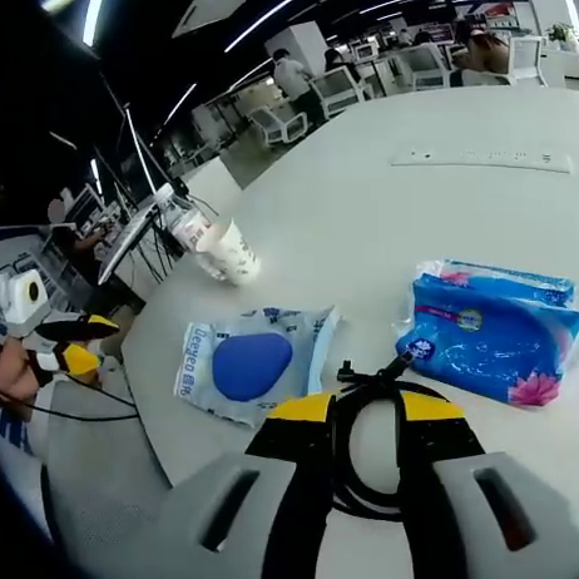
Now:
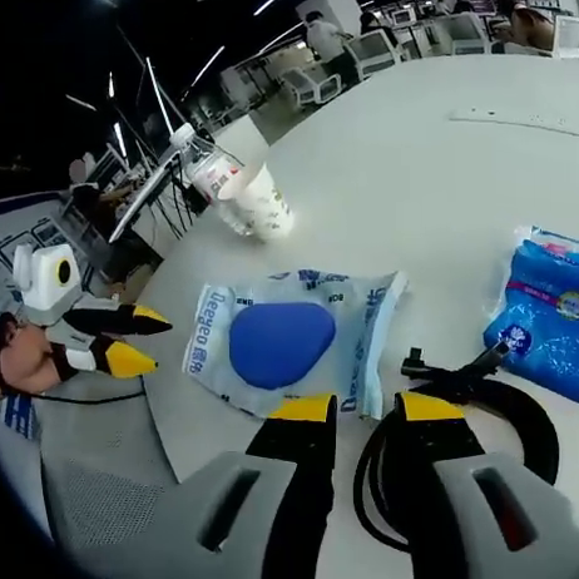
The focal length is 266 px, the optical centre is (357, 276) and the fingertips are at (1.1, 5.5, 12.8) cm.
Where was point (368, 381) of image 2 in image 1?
[310, 388]
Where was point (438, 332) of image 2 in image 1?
[365, 348]
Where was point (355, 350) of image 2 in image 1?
[306, 366]
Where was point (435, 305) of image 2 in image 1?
[365, 327]
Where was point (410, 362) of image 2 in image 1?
[343, 371]
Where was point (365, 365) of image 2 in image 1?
[308, 376]
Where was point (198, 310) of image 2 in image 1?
[185, 343]
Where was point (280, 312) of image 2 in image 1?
[250, 342]
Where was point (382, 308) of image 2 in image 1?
[321, 334]
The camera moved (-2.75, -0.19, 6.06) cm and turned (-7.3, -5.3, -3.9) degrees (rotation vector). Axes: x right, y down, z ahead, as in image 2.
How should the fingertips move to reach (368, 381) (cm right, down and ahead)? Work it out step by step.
In image 1: (310, 388)
Lens distortion: too large to triangulate
Estimated depth ≈ 13.1 cm
Right of the camera ≈ 0.6 cm
Down from the camera ≈ 5.5 cm
From the fingertips = (right, down, depth) − fingertips = (0.6, 5.5, 13.1) − (1.1, 5.5, 12.8) = (-0.5, 0.0, 0.3) cm
Between the fingers? yes
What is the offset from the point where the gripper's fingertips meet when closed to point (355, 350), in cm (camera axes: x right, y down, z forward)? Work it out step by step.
In image 1: (306, 366)
Lens distortion: too large to triangulate
Estimated depth ≈ 16.6 cm
Right of the camera ≈ -0.2 cm
Down from the camera ≈ 4.8 cm
From the fingertips = (right, down, depth) − fingertips = (-0.2, 4.8, 16.6) − (1.1, 5.5, 12.8) = (-1.3, -0.7, 3.8) cm
Between the fingers? no
